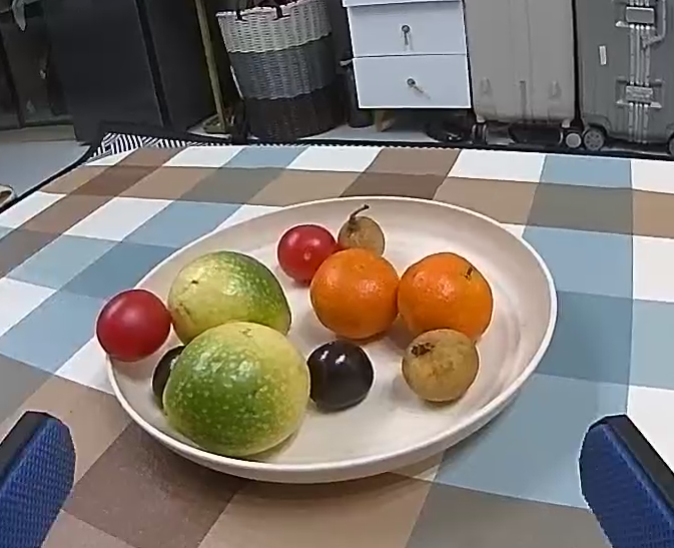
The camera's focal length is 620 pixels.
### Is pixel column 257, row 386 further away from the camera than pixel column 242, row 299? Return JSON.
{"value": false}

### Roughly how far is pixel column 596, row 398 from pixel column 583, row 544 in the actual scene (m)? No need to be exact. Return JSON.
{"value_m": 0.07}

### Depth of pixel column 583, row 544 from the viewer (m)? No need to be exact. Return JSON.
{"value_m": 0.17}

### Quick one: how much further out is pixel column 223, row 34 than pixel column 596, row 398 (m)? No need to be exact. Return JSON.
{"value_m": 1.64}

